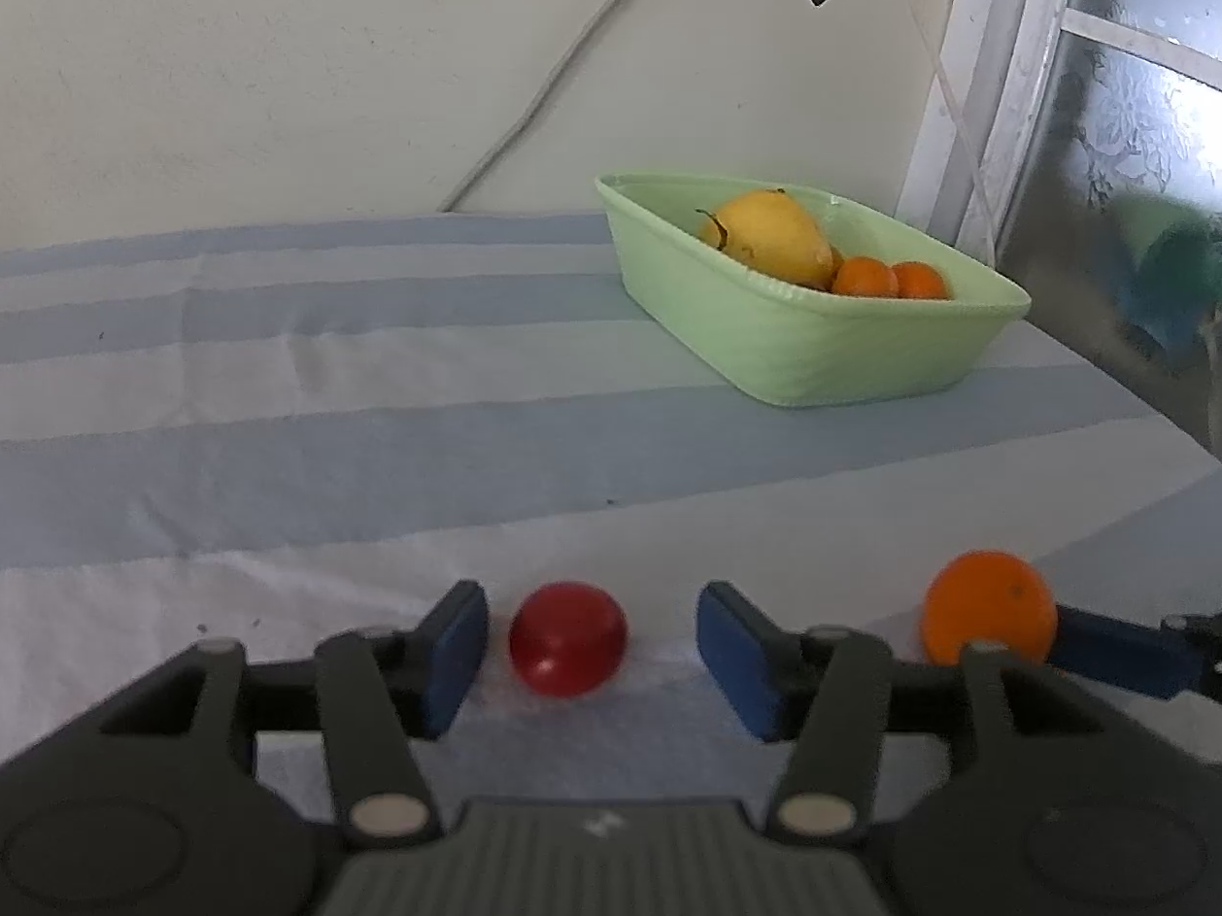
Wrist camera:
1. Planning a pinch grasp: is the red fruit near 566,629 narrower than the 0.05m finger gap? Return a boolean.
True
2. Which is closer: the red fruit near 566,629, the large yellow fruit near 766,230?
The red fruit
